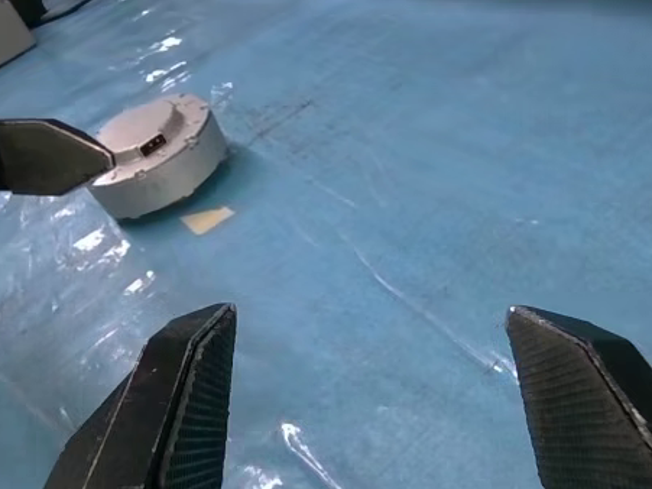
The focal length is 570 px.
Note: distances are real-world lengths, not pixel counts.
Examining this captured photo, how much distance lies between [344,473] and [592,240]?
0.450 ft

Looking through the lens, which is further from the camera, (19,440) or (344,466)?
(19,440)

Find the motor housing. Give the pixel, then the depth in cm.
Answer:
(156, 155), 33.2 cm

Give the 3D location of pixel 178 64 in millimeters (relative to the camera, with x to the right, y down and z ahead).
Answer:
(-142, -174, 555)

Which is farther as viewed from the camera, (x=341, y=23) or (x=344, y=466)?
(x=341, y=23)

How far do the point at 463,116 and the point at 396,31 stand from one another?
0.147 metres

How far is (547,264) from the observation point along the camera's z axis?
0.235 m

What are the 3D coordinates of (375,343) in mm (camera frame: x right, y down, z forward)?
(20, 41, 233)

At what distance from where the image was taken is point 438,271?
25.2 centimetres

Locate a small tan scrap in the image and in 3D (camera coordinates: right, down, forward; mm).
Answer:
[204, 219], at (-73, -15, 342)

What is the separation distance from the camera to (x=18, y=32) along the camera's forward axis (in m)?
0.824

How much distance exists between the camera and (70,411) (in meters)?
0.259

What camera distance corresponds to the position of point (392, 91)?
37.9cm

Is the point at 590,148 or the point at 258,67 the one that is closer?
the point at 590,148

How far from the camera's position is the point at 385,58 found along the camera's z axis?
41.7cm

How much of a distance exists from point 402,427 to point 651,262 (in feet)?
0.371

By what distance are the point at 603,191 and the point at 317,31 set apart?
0.318 metres

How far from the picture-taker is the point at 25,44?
835 mm

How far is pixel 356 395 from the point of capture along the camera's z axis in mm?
217
